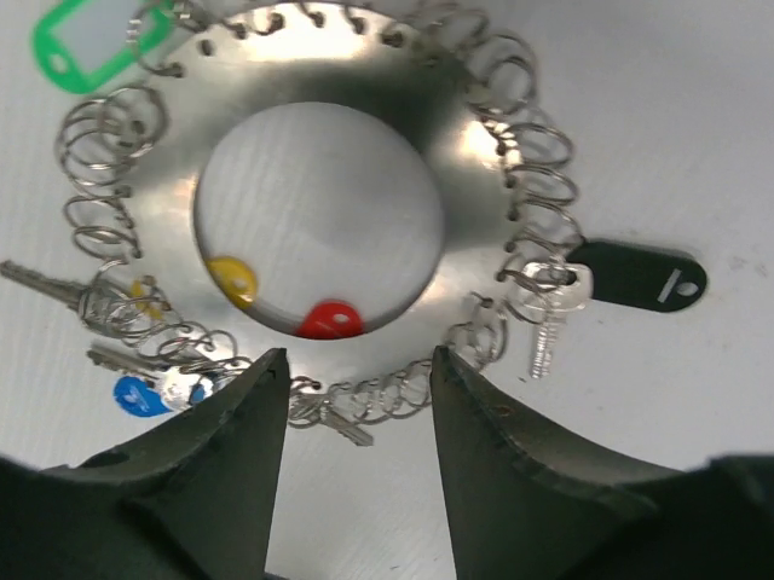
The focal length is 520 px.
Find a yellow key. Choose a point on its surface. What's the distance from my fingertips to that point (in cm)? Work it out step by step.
Where the fingertips would meet: pixel (359, 357), depth ≈ 14.9 cm
Yellow key: pixel (232, 274), depth ≈ 19.4 cm
Forward = object depth − fingertip depth = 19.4 − 14.9 = 4.5 cm
Right of the fingertips ≈ -4.7 cm
Down from the fingertips ≈ -2.5 cm
Straight-line distance = √(forward² + right² + down²) = √(4.5² + (-4.7)² + (-2.5)²) = 7.0 cm
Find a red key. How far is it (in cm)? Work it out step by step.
Location: (331, 323)
Opposite edges: (305, 320), (360, 320)
Span in pixels = 360 − 305 = 55 px
Physical span ≈ 2.2 cm
Depth = focal length × physical span ÷ span in pixels = 520 × 2.2 ÷ 55 = 20.8 cm
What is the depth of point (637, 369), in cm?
20.5
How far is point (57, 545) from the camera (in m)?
0.043
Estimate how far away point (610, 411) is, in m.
0.217
